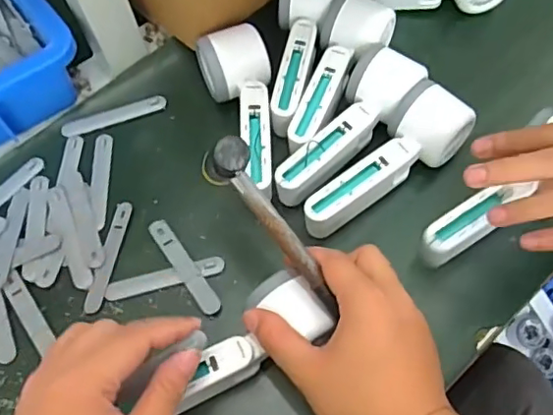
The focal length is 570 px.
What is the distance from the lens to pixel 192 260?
0.47 metres

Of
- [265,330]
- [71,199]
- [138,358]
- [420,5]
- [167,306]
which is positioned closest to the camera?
[138,358]

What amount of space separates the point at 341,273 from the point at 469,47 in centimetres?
34.4

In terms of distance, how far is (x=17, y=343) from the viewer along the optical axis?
452 millimetres

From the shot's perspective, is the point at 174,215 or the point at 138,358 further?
the point at 174,215

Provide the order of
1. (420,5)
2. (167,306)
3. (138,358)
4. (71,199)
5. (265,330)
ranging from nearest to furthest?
(138,358), (265,330), (167,306), (71,199), (420,5)

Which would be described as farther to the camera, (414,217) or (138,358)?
(414,217)

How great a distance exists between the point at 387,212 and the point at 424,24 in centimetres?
24.1

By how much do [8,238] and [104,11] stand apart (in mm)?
208

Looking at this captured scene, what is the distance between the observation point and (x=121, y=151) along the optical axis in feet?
1.74

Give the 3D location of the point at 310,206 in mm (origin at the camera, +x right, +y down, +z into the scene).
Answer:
(27, -1, 451)

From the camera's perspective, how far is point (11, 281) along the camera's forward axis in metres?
0.47

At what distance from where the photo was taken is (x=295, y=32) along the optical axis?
52.7 centimetres

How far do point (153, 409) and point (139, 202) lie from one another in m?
0.21

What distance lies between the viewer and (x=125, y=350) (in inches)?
13.17

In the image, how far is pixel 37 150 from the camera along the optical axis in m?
0.53

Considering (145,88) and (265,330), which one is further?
(145,88)

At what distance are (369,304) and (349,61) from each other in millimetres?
246

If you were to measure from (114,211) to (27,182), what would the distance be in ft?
0.28

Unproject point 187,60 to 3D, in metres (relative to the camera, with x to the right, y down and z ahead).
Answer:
(-0.085, -0.141, 0.563)

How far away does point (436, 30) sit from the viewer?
603 millimetres

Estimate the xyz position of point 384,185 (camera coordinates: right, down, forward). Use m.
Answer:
(0.090, -0.018, 0.470)

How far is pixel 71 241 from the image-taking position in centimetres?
48.5
